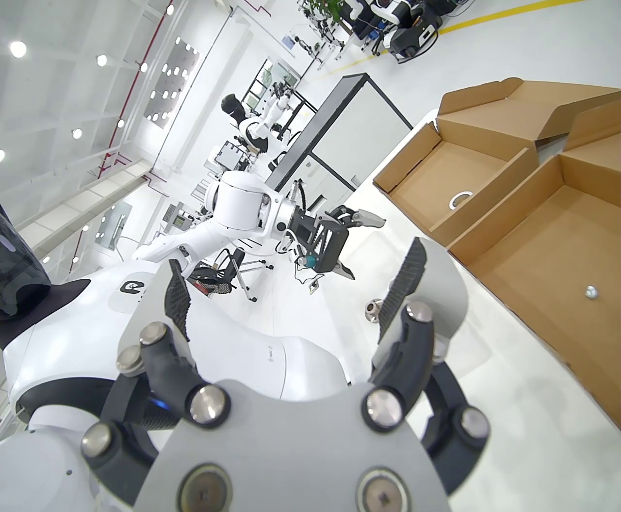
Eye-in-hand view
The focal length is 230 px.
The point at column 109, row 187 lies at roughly 5.243 m from the camera.
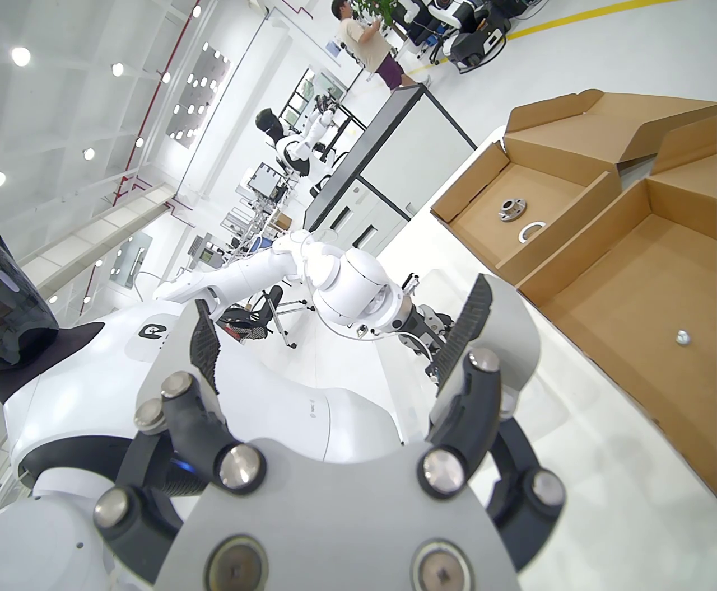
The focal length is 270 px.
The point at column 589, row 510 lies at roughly 0.259 m from the camera.
